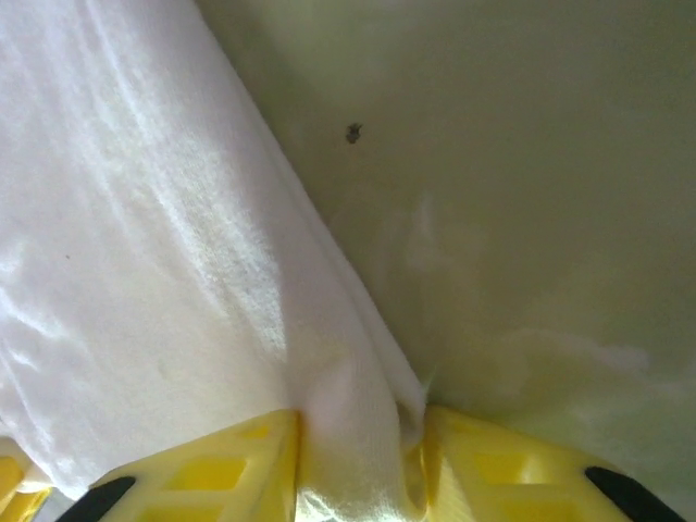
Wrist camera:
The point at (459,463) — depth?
~6.6 centimetres
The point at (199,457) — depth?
~7.1 centimetres
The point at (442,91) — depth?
~6.4 centimetres
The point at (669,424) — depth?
~6.7 centimetres
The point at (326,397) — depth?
~8.6 centimetres
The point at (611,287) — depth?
~6.3 centimetres
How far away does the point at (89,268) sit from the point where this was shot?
~12.4 centimetres
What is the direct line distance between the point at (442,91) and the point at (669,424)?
~6.4 centimetres
